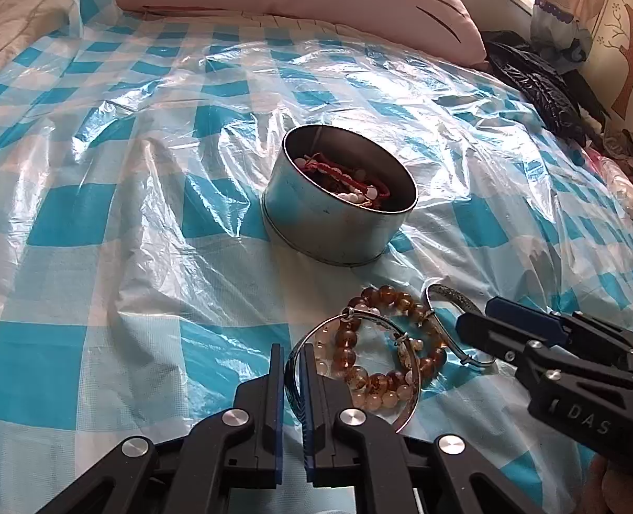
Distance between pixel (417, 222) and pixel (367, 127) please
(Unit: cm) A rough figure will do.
around 14 centimetres
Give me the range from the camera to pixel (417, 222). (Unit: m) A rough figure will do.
around 0.26 metres
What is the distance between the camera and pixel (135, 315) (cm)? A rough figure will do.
around 13 centimetres
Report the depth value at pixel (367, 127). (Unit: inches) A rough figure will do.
around 13 inches
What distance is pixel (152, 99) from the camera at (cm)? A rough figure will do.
around 28 centimetres
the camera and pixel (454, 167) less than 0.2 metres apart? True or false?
false
